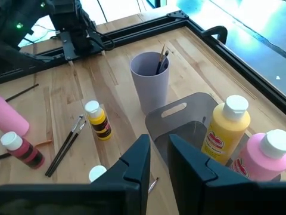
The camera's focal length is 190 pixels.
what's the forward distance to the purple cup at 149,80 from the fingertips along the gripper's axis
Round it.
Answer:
About 0.25 m.
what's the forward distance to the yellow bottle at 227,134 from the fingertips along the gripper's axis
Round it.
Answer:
About 0.13 m.
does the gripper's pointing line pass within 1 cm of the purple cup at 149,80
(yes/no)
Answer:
no
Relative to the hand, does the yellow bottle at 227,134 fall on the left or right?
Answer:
Going by the photo, right.
